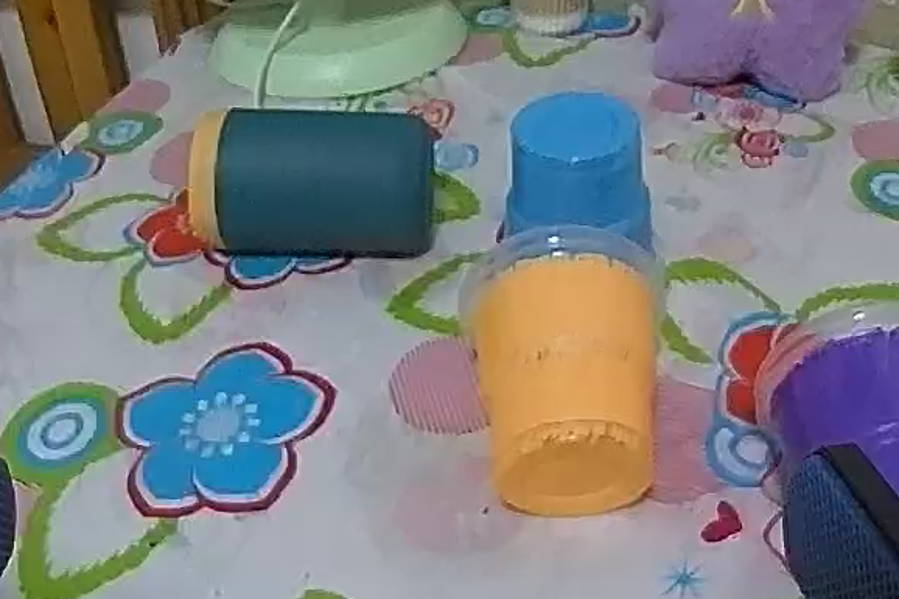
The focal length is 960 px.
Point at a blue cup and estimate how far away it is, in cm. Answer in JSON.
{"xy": [577, 176], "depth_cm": 36.5}
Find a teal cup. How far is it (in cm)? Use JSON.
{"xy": [321, 184], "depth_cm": 43.0}
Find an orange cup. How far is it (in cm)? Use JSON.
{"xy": [570, 386], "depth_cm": 29.5}
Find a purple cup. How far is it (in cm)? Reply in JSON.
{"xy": [881, 417], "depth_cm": 26.0}
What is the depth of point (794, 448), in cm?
28.5
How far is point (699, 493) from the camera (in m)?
0.315
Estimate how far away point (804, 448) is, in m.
0.277
